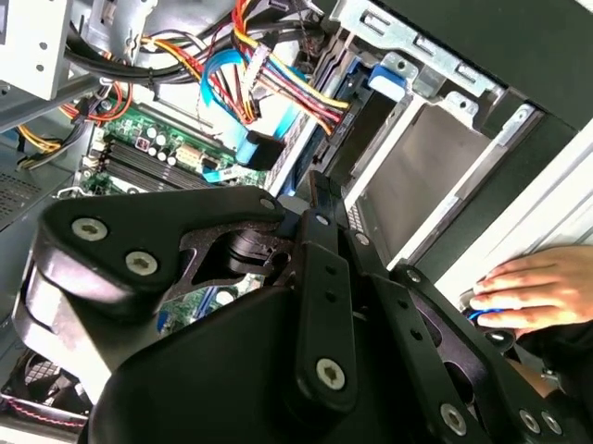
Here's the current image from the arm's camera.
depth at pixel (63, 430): 31 cm
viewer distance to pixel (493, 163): 18 cm
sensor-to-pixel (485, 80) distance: 16 cm
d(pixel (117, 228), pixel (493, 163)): 17 cm
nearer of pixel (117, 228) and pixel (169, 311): Pixel (117, 228)
